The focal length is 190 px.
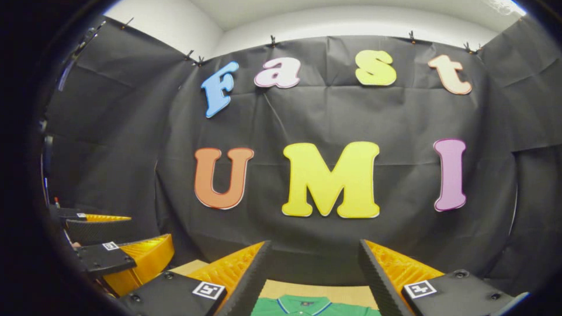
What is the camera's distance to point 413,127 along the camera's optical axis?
59.5 cm

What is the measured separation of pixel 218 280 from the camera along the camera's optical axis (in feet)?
0.267

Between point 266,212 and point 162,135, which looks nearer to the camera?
point 266,212

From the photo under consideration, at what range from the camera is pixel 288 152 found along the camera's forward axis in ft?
2.345

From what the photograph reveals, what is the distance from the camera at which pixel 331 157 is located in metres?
0.662

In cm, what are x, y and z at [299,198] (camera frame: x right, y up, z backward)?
(6.6, -16.8, -65.7)

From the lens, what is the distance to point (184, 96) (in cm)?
87.6

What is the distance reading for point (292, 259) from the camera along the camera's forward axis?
2.022 ft

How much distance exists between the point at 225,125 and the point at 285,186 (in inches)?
16.62

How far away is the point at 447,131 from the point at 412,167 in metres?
0.263

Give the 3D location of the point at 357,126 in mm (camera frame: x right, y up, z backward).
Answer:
(293, 141, -667)

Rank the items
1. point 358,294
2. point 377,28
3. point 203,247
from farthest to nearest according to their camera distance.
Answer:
point 377,28 > point 203,247 > point 358,294

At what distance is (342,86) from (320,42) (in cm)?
37.9

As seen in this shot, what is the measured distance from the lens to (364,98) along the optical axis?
2.282 feet

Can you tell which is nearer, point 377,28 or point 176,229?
point 176,229

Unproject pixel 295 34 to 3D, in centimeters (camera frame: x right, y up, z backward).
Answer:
(6.2, 119.8, -125.7)

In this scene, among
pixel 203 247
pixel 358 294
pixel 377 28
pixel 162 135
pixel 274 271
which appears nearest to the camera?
pixel 358 294

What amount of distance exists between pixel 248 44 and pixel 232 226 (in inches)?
65.33

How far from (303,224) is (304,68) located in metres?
0.796

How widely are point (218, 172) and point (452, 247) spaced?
1.060 meters

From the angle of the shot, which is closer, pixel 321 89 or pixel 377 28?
pixel 321 89

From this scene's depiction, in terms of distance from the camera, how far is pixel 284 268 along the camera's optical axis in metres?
0.619

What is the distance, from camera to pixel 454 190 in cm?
46.2
